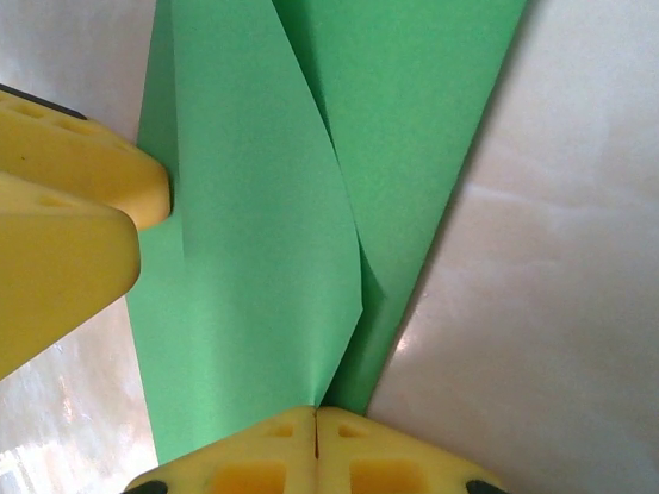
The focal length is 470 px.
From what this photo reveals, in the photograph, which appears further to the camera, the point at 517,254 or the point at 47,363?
the point at 47,363

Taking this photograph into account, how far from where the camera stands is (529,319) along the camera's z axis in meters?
0.068

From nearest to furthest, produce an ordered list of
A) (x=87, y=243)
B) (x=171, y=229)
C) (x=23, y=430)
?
(x=87, y=243)
(x=171, y=229)
(x=23, y=430)

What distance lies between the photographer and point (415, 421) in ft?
0.270

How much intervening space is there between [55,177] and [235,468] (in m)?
0.088

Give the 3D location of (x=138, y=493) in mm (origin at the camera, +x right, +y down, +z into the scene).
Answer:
(-25, 33, 60)

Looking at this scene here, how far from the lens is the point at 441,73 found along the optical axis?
7.2 centimetres

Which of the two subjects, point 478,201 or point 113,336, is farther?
point 113,336

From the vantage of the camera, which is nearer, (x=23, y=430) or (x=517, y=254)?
(x=517, y=254)

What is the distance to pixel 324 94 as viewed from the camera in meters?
0.086

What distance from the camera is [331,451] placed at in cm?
7.2

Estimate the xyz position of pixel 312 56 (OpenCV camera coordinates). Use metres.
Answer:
(-0.003, -0.035, 0.087)

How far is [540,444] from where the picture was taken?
69 mm

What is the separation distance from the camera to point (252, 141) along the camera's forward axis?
98mm

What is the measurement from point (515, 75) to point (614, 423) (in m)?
0.049

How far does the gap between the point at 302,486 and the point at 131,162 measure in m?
0.091

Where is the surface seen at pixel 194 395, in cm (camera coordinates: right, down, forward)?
(-3.6, 4.0, 12.3)

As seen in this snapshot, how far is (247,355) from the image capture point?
10.6cm

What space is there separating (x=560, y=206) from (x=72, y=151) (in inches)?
4.34

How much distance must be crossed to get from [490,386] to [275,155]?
0.189ft

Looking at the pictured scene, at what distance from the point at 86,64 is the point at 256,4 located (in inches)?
3.38

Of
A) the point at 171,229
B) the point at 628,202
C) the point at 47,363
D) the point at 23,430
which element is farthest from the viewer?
the point at 23,430

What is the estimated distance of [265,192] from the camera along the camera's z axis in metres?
0.097
